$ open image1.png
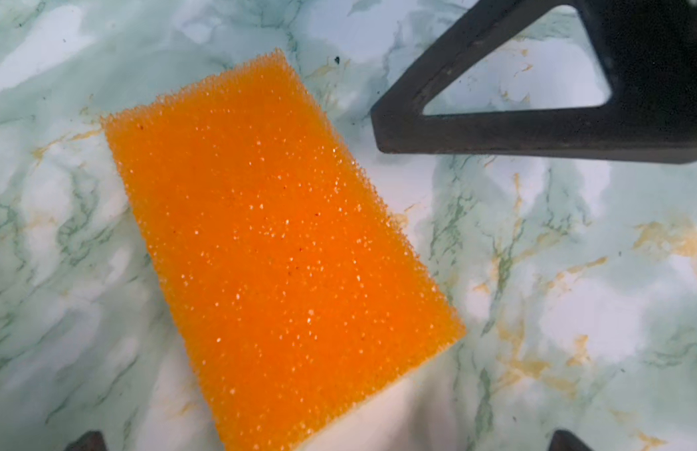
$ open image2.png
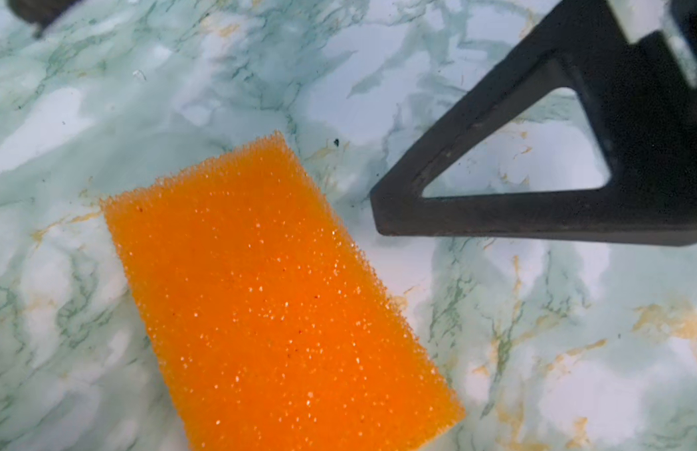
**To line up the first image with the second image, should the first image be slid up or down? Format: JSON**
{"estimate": "down"}

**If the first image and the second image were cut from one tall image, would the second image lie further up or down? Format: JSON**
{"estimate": "up"}

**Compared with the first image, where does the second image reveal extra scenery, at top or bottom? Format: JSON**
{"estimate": "top"}

